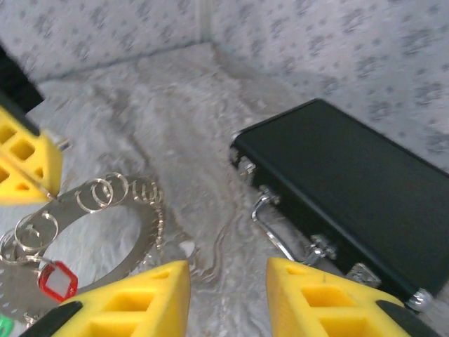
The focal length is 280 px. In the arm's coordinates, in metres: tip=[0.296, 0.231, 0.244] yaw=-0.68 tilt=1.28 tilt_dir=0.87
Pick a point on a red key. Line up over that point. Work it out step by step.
Red key: pixel (57, 279)
Going straight down, the gripper lands: below the picture
Offset right in the picture ~ -0.117 m
Offset up in the picture ~ 0.047 m
Picture right, in the arm's axes = (cos(yaw), sin(yaw)) = (cos(-0.68), sin(-0.68)) = (0.778, -0.629)
Picture up, in the arm's axes = (-sin(yaw), cos(yaw)) = (0.629, 0.778)
Move = offset right * picture right + offset up * picture up = -0.117 * (0.778, -0.629) + 0.047 * (0.629, 0.778) = (-0.061, 0.110) m
New position = tip + move = (0.296, 0.231) + (-0.061, 0.110) = (0.235, 0.341) m
Length of the move = sqrt((-0.061)**2 + 0.110**2) = 0.126 m
Lined up already (within 0.02 m)? 0.126 >= 0.02, so no
